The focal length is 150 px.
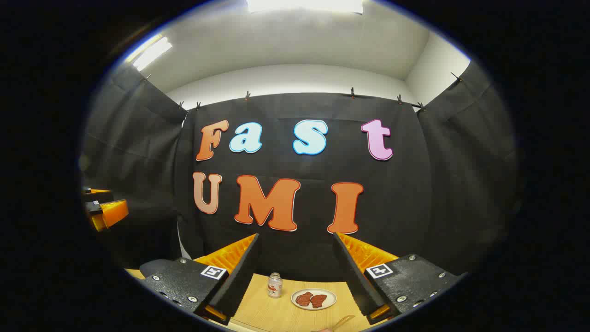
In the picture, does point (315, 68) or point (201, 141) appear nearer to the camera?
point (201, 141)

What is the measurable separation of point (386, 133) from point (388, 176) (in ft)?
0.959

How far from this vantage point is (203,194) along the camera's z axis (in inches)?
31.48

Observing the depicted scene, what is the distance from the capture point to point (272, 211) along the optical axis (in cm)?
72.2

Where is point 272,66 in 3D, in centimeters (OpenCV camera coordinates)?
(-32.4, -158.1, 152.1)

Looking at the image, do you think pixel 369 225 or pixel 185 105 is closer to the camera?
pixel 369 225

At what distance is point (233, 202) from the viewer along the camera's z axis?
2.490 feet

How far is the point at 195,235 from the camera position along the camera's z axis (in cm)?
74.1

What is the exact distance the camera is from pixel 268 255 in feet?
2.210

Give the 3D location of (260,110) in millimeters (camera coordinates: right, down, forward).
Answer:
(-233, -421, 862)

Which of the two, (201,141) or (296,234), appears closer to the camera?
(296,234)

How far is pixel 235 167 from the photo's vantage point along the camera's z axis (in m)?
0.799

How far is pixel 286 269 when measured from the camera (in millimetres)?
639

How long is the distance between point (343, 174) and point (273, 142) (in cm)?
42.0

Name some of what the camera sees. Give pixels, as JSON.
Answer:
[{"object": "small jar", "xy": [274, 285]}]

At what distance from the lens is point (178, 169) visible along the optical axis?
0.771 meters

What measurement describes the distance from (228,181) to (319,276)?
806mm

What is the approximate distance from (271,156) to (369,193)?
562mm
